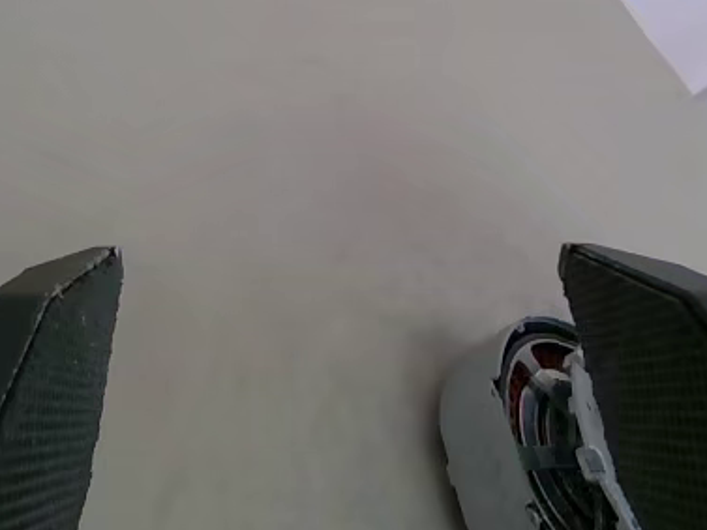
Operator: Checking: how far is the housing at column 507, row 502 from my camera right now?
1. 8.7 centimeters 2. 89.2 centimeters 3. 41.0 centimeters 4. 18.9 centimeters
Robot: 4.
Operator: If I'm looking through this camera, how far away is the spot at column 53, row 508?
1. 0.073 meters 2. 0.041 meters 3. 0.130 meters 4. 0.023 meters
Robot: 1.
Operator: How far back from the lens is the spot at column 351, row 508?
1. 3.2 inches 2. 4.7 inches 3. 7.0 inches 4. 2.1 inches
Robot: 3.
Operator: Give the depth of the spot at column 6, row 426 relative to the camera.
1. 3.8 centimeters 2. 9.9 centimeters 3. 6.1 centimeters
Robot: 3.
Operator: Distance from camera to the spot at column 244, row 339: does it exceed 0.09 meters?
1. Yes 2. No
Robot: 1.
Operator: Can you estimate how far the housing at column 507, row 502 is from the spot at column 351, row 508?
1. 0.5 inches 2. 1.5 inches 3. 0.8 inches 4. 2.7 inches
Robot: 2.
